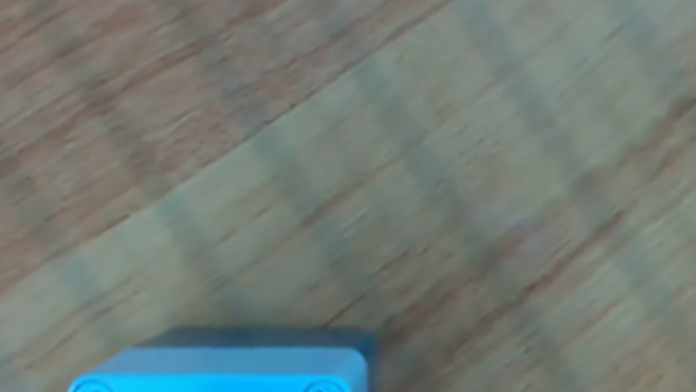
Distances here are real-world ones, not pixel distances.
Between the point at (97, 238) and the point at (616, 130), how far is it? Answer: about 17.7 cm
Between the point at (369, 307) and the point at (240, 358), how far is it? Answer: about 6.8 cm
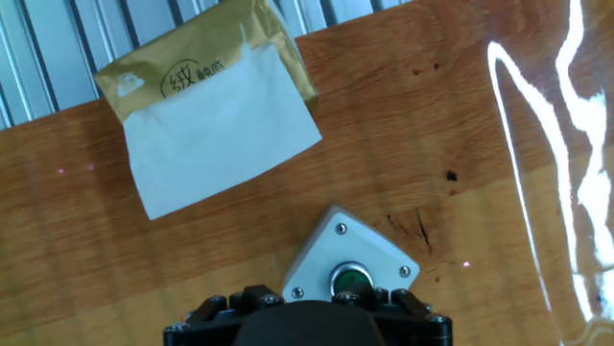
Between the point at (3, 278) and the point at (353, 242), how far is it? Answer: about 30.0 cm
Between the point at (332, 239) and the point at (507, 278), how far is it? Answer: about 17.6 cm
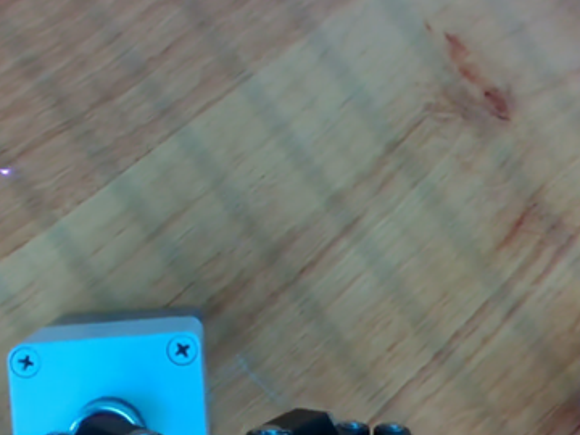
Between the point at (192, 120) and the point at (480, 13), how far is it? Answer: about 15.0 cm
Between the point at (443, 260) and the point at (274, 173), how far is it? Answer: about 9.5 cm
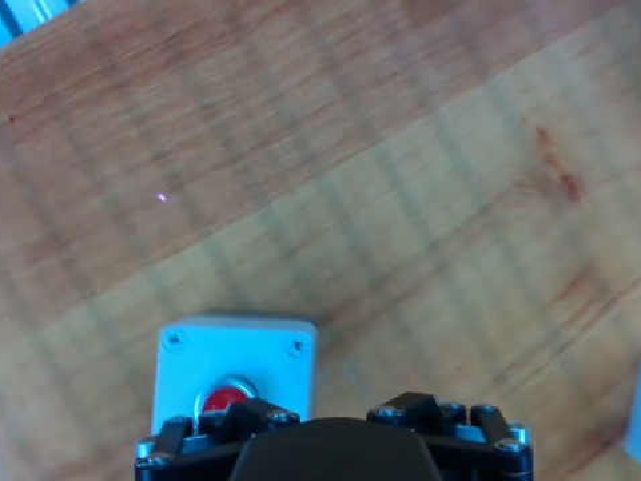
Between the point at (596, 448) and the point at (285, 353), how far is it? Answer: about 22.1 cm
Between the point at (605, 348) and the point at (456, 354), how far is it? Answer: about 9.4 cm
